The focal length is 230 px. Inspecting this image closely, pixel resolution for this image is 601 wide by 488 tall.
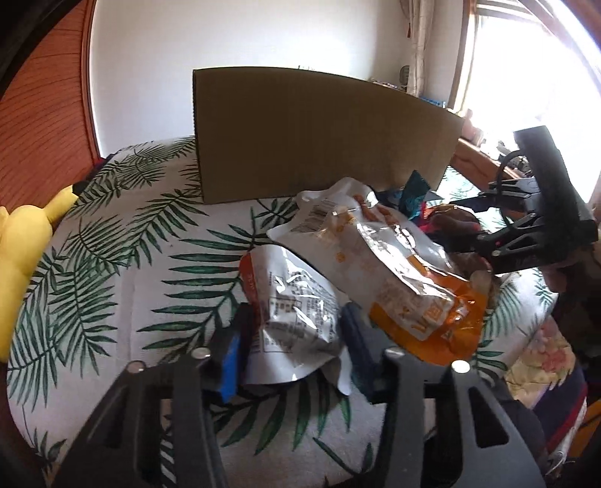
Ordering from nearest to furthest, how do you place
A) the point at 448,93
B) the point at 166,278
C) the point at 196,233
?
the point at 166,278 → the point at 196,233 → the point at 448,93

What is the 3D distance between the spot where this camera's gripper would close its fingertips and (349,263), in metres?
0.042

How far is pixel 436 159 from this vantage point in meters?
0.235

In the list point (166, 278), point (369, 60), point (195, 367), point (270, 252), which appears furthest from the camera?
point (369, 60)

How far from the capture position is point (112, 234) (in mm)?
156

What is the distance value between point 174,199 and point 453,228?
267 mm

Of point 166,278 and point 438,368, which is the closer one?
point 438,368

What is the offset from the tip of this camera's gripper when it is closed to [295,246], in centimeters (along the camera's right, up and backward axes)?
(-0.2, 3.7, -1.7)

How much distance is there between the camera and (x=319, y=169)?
0.206 metres

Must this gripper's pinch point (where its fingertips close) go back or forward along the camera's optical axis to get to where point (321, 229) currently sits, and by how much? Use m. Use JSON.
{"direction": "forward", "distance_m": 0.021}

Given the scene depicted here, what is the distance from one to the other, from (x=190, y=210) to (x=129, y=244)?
0.065 m

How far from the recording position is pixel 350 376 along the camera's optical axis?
4.05 inches

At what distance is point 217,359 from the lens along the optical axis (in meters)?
0.072

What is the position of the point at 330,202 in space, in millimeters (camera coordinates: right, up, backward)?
(24, 35, -168)

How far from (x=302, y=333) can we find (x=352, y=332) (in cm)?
2.2

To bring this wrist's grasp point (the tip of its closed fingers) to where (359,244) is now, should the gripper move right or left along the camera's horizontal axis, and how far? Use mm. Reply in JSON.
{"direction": "right", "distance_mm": 37}

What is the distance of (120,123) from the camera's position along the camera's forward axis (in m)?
1.298

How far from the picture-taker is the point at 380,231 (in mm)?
153

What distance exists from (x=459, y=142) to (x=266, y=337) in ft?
5.005

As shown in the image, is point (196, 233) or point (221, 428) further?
point (196, 233)

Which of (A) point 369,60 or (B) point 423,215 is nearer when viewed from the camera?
(B) point 423,215

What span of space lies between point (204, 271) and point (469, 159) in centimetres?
146.8

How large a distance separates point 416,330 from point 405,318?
0.011 metres

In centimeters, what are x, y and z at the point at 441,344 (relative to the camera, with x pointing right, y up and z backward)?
(8.7, -5.7, -11.2)

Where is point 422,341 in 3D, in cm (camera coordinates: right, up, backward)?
(7.4, -5.5, -11.6)

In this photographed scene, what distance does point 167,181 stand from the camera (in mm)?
225

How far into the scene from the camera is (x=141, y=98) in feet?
4.088
